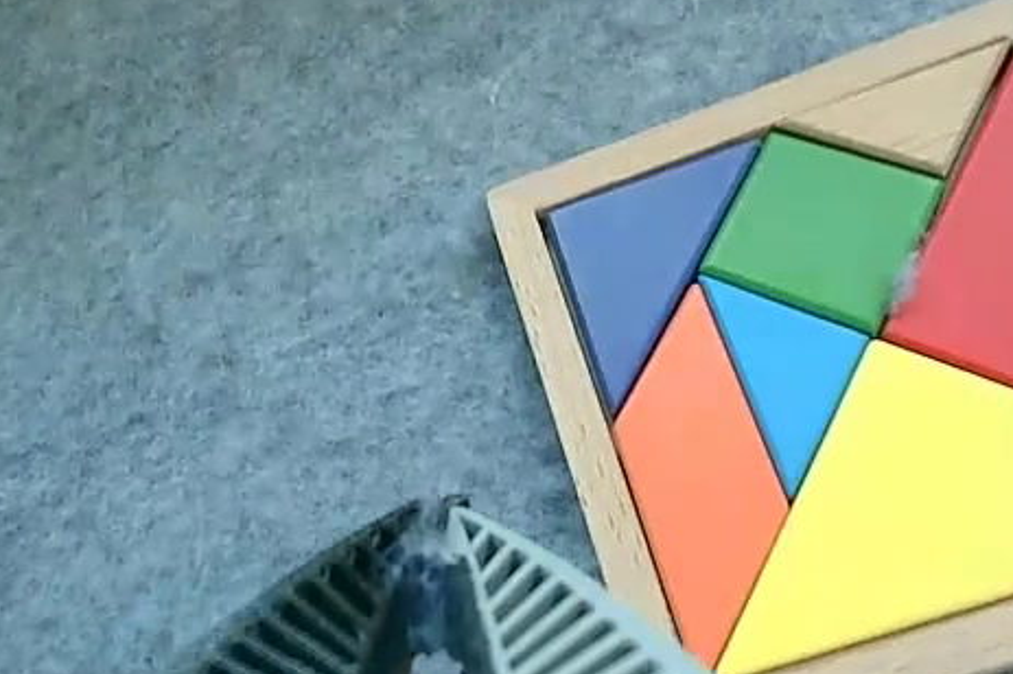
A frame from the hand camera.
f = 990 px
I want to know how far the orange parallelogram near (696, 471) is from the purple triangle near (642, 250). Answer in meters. 0.048 meters
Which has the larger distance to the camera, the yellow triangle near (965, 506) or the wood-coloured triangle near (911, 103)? the wood-coloured triangle
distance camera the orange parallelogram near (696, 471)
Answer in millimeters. 183 millimeters
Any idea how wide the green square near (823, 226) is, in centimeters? 3.4 centimeters
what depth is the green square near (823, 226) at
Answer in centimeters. 19.5 centimeters
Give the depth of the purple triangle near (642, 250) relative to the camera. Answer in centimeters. 20.3 centimeters
